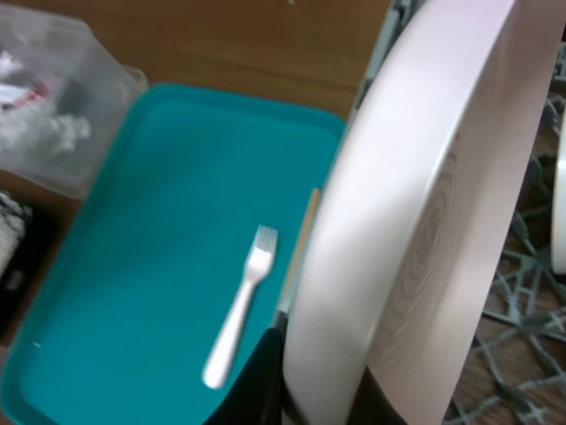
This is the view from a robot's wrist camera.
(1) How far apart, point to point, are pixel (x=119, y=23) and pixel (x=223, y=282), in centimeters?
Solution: Best guess: 44.4 centimeters.
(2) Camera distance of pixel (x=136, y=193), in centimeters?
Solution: Its depth is about 47.0 centimeters.
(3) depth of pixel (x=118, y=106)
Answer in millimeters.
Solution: I'd say 516 millimeters.
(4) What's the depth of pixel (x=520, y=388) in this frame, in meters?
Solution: That's 0.272 meters.
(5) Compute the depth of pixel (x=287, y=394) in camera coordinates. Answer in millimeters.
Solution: Roughly 70 millimeters from the viewpoint.
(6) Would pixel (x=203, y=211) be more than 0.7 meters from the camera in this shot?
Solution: No.
